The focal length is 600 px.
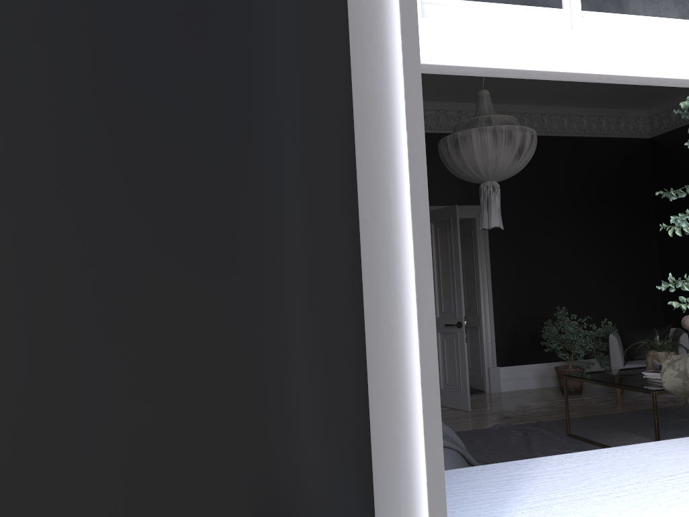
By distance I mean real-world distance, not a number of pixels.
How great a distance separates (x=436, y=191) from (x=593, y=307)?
2868 mm

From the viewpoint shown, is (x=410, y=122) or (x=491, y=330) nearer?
(x=410, y=122)

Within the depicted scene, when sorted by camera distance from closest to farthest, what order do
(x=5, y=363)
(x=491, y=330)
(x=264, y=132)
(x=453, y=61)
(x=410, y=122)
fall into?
(x=410, y=122), (x=5, y=363), (x=264, y=132), (x=453, y=61), (x=491, y=330)

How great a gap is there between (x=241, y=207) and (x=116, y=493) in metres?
0.55

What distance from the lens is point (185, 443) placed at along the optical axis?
1.07 m

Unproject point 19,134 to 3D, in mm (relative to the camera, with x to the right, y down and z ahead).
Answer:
(-560, -234, 1026)

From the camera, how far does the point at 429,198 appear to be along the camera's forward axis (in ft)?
26.1

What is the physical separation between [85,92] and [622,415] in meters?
6.38

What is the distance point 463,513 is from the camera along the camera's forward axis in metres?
1.21

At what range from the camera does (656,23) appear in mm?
1436

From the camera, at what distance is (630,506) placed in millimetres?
1194

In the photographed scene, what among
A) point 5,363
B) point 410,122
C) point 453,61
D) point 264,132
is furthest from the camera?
point 453,61

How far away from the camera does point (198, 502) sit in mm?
1068

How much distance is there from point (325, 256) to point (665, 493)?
876 mm

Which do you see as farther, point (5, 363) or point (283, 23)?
point (283, 23)

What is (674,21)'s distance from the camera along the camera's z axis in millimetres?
1450

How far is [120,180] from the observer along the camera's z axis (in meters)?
1.06

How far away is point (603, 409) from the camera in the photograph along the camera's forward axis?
653 cm

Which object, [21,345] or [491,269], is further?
[491,269]

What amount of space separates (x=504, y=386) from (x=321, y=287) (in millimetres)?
7384

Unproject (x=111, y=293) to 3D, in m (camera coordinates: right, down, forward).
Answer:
(-0.41, 0.04, 1.05)

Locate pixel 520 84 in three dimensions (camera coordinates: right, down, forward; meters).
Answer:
(2.19, -2.32, 7.43)

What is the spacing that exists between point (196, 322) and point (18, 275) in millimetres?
305
